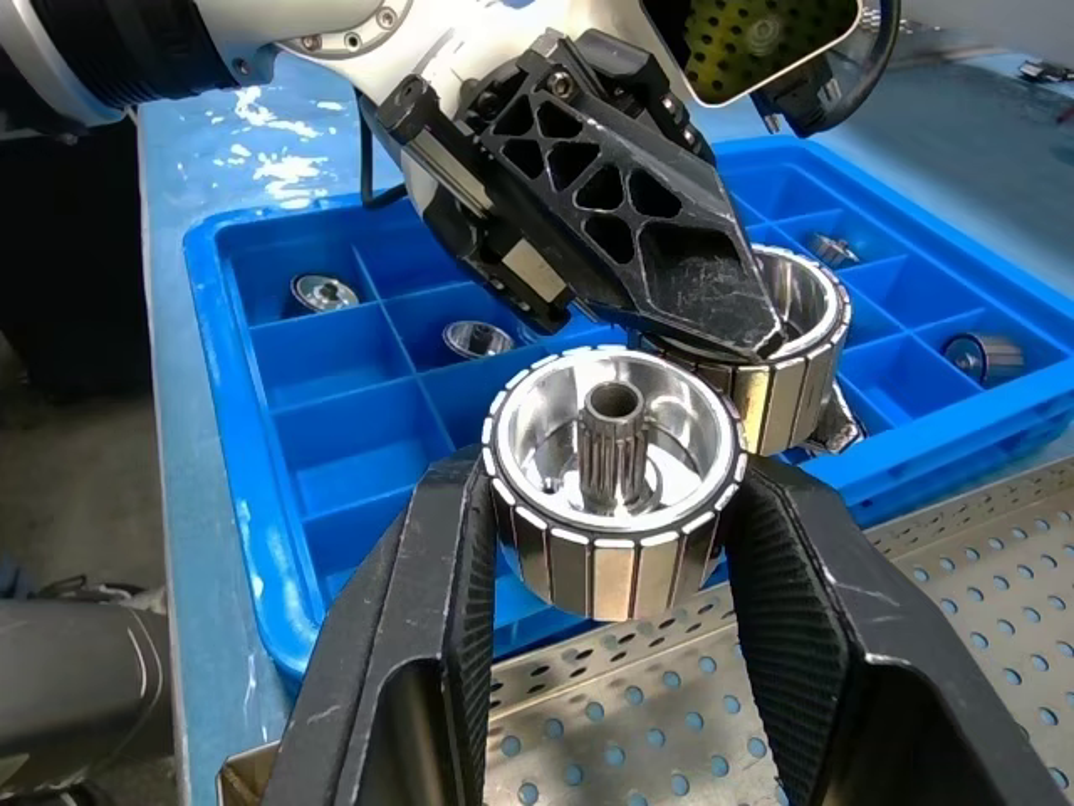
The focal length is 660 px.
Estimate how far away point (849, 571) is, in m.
0.066
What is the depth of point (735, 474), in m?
0.084
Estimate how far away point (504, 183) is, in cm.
12.8
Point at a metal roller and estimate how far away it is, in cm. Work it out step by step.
Position in the image: (616, 486)
Edges: (556, 605), (648, 353)
Size in pixels = √((648 - 556)² + (605 - 353)²) = 268 px
True size ≈ 3.8 cm
Distance from the camera = focal length × true size / size in pixels = 660 × 3.8 / 268 = 9.4 cm
